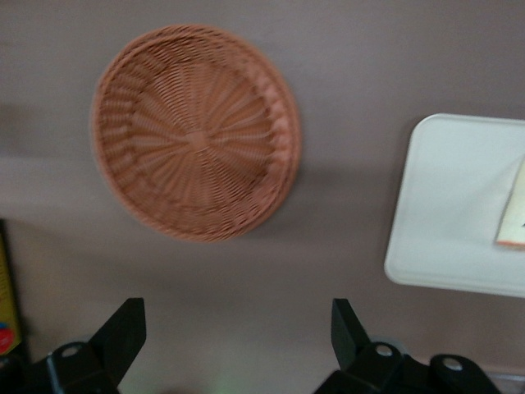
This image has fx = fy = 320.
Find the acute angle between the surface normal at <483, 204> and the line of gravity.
0°

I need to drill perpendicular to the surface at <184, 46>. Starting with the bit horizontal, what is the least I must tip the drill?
27°

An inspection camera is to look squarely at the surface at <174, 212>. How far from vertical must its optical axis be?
51°

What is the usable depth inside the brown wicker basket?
47 mm

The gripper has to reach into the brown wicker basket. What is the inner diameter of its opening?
274 mm

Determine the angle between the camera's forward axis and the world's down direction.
17°

